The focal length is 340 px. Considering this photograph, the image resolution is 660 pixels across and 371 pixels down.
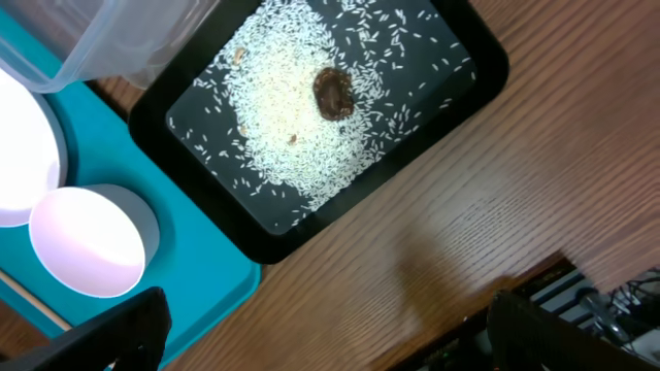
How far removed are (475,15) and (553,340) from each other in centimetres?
22.4

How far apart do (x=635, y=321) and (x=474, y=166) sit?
0.732ft

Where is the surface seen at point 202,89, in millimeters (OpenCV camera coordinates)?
(-115, -88, 310)

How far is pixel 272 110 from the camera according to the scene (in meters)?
0.305

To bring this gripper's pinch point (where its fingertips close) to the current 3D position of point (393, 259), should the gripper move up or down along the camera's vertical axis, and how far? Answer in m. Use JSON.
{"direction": "down", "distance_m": 0.043}

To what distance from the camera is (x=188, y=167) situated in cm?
32.5

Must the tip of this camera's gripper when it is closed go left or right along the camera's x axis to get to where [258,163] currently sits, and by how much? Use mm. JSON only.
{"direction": "left", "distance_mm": 66}

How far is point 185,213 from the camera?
355mm

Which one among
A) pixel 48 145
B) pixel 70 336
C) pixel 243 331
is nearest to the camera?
pixel 70 336

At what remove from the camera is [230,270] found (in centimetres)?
37.2

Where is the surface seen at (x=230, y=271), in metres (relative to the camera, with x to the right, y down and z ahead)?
(-0.108, 0.097, 0.372)

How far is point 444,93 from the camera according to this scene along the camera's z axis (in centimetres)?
28.4

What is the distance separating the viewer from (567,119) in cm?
28.2

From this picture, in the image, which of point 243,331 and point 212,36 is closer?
point 212,36

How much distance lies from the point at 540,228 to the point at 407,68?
19.7 cm

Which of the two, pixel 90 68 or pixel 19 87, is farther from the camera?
pixel 19 87

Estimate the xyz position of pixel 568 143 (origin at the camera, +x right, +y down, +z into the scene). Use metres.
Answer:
(0.210, -0.035, 0.288)

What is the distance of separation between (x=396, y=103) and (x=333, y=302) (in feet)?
0.733

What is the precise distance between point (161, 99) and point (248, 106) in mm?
76

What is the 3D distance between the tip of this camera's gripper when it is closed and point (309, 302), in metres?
0.297

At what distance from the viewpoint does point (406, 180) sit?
31.6 cm

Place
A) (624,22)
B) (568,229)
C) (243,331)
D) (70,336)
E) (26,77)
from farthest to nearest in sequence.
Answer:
(243,331), (568,229), (624,22), (26,77), (70,336)

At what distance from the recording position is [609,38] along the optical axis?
0.259 m

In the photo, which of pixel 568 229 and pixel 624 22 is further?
pixel 568 229

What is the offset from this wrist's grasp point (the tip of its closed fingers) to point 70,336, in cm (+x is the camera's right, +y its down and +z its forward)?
(-5.0, -0.5, -2.9)

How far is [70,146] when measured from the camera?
0.346 m

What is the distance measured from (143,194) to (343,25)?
0.264 meters
